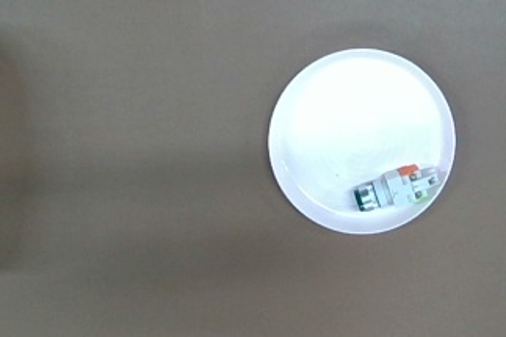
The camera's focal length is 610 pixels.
Width of the white plate @ <359, 116> please. [centimetres] Leave out the unit.
18.6
Where along the depth axis is the white plate @ <359, 116>, counting from the camera in centimetres? Leave out the unit.
60.9
